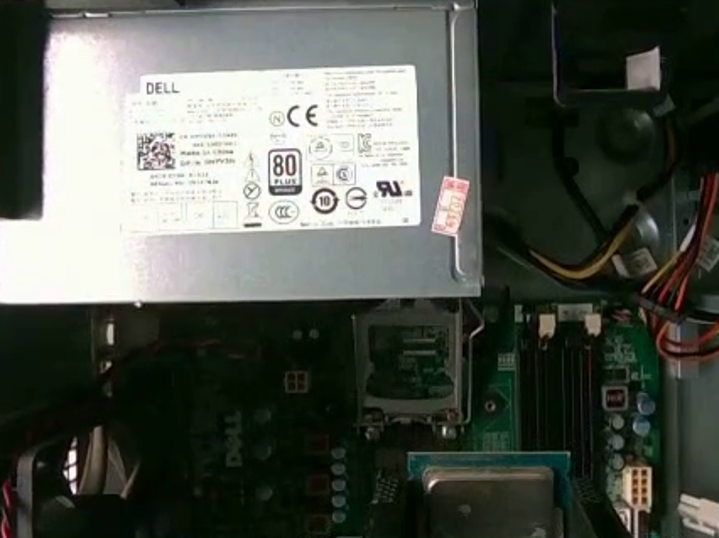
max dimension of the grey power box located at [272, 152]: 0.114 m
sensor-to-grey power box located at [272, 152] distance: 0.175 m
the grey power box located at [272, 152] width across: 0.077 m
